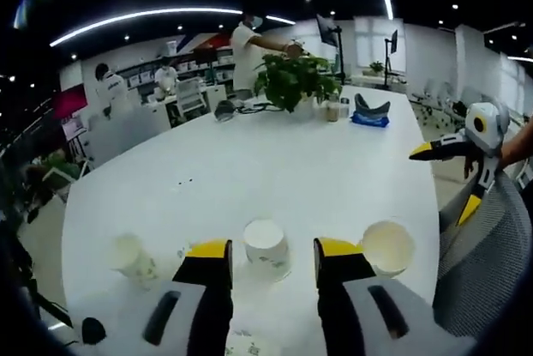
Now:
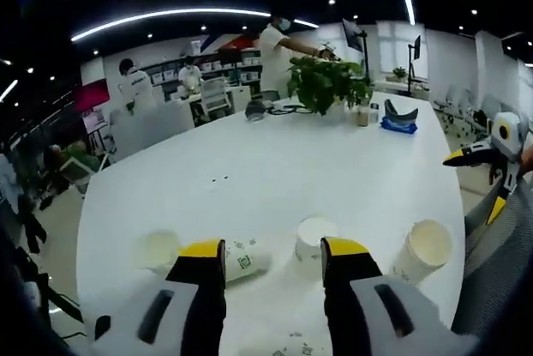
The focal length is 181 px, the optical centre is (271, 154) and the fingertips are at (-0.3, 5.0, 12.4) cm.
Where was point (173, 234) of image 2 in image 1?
[136, 238]
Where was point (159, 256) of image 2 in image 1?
[125, 259]
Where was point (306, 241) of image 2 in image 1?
[250, 243]
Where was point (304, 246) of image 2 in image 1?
[251, 248]
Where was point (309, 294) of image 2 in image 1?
[264, 294]
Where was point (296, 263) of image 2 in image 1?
[248, 264]
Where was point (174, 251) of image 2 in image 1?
[137, 253]
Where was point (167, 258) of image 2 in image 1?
[131, 261]
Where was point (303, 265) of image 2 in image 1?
[254, 266]
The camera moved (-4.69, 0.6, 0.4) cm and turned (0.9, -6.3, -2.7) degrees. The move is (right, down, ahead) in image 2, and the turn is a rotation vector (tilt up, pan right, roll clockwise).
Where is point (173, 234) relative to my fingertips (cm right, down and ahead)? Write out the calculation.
Match in image 1: (136, 238)
Lens distortion: too large to triangulate
Depth by eye ~ 21.0 cm
Right of the camera ~ -13.8 cm
Down from the camera ~ 11.2 cm
Offset = (right, down, depth) - fingertips = (-13.8, 11.2, 21.0) - (-0.3, 5.0, 12.4) = (-13.5, 6.2, 8.6) cm
Between the fingers? no
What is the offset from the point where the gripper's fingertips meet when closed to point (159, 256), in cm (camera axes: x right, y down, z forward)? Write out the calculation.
Match in image 1: (125, 259)
Lens distortion: too large to triangulate
Depth by eye ~ 17.2 cm
Right of the camera ~ -14.4 cm
Down from the camera ~ 13.1 cm
Offset = (right, down, depth) - fingertips = (-14.4, 13.1, 17.2) - (-0.3, 5.0, 12.4) = (-14.1, 8.1, 4.8) cm
Between the fingers? no
